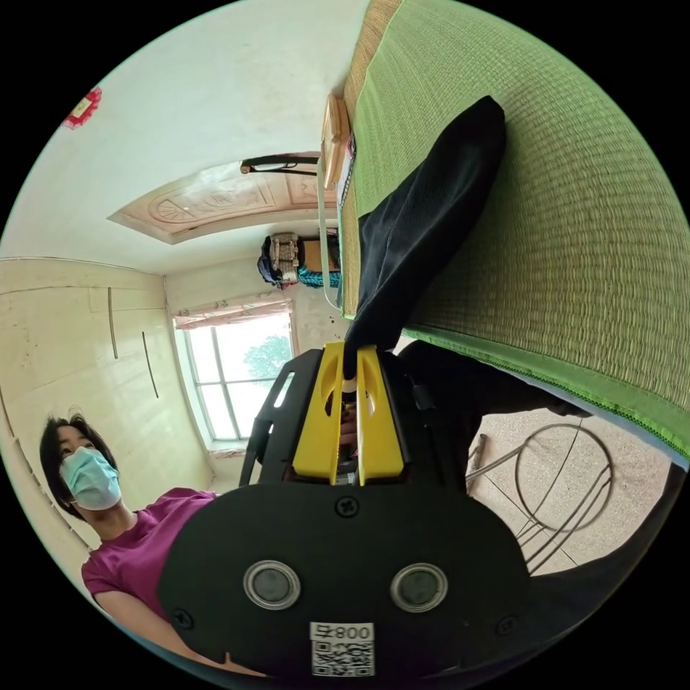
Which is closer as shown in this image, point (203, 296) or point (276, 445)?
point (276, 445)

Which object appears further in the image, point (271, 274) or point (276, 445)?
point (271, 274)

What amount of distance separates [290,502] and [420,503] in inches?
1.38

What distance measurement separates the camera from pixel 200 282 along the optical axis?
312.2cm

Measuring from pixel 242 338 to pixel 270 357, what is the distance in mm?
658

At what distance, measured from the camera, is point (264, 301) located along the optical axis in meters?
3.27

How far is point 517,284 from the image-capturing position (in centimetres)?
14.3

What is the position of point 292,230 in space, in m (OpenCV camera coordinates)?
(-0.690, -1.486, 2.383)

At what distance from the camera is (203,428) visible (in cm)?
378.2

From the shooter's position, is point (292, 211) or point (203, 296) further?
point (203, 296)

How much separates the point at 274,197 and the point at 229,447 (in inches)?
187.92

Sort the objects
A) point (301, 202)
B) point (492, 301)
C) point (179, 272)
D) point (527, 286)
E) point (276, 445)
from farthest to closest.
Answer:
point (179, 272), point (301, 202), point (492, 301), point (527, 286), point (276, 445)

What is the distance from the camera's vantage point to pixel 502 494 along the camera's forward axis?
2.219ft

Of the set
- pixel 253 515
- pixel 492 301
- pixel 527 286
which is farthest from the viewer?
pixel 492 301

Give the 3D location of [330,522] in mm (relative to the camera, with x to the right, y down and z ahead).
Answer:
(-4, 45, 40)

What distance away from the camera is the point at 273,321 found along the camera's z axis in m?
3.58

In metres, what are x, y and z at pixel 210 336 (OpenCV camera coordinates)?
(-2.665, -0.180, 3.546)

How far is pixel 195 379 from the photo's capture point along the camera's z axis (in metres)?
3.71

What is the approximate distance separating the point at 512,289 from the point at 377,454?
0.19m

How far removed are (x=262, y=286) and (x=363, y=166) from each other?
3.15 m

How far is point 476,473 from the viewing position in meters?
0.54

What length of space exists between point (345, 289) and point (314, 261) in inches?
73.83

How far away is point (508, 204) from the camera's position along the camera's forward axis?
127 millimetres
